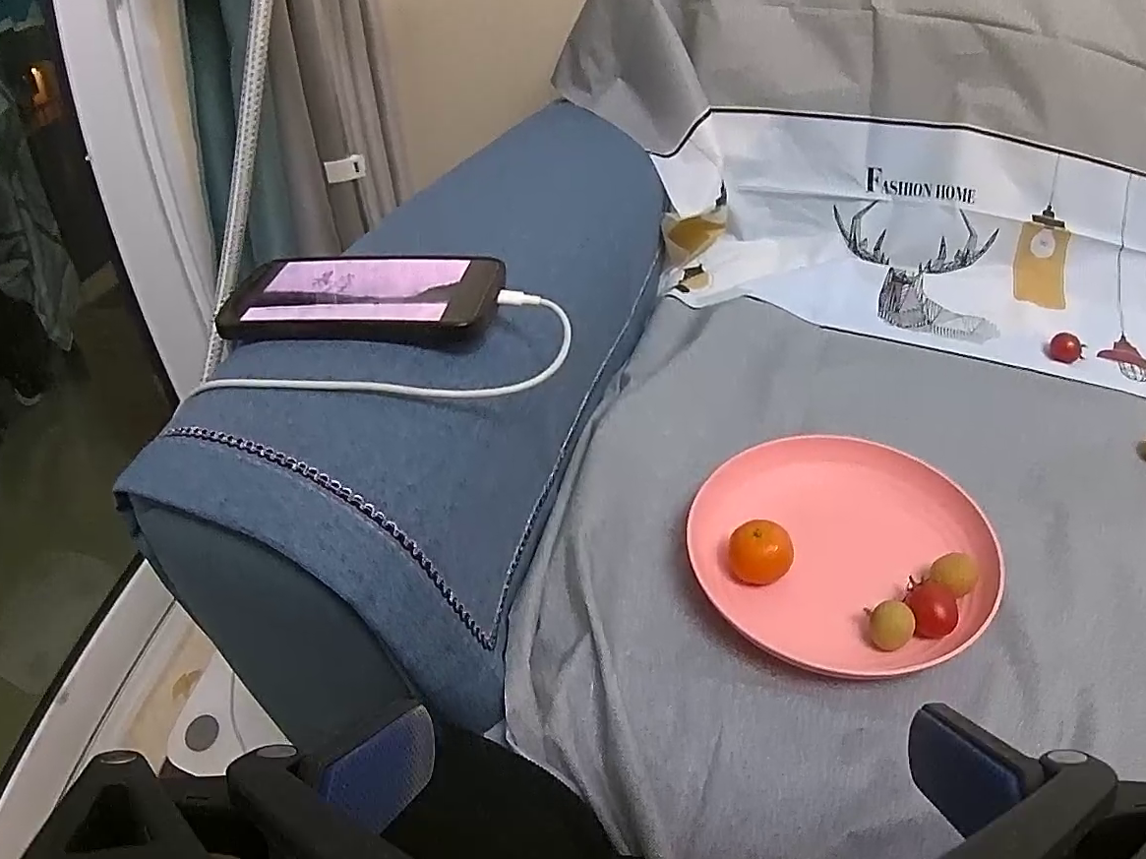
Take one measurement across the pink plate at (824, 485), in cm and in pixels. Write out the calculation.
Real span ≈ 20.0 cm
Edges: (689, 506), (998, 608)
Span in pixels = √((998 − 689)² + (608 − 506)²) = 325 px
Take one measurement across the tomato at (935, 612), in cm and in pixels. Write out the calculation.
Real span ≈ 3.4 cm
Edges: (926, 580), (942, 637)
Span in pixels = √((942 − 926)² + (637 − 580)²) = 59 px
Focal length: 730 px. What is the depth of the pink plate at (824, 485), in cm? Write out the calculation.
Depth = focal length × real span ÷ span in pixels = 730 × 20.0 ÷ 325 = 44.9 cm
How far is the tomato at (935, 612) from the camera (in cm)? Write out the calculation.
Depth = focal length × real span ÷ span in pixels = 730 × 3.4 ÷ 59 = 42.1 cm
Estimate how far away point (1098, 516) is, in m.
0.486
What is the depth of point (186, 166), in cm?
76.8
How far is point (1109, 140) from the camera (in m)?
0.608
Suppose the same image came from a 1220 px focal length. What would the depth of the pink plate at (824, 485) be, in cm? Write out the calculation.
Depth = focal length × real span ÷ span in pixels = 1220 × 20.0 ÷ 325 = 75.1 cm
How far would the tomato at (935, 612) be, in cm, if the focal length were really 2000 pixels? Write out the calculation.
Depth = focal length × real span ÷ span in pixels = 2000 × 3.4 ÷ 59 = 115.3 cm
